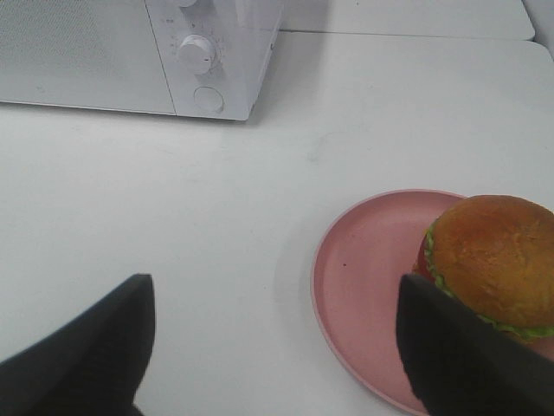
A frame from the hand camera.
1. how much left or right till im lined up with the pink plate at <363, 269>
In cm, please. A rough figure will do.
Right: 9 cm.
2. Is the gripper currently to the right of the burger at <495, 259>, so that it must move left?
No.
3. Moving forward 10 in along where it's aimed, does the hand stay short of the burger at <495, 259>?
No.
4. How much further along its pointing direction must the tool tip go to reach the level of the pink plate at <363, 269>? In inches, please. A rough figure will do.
10 in.
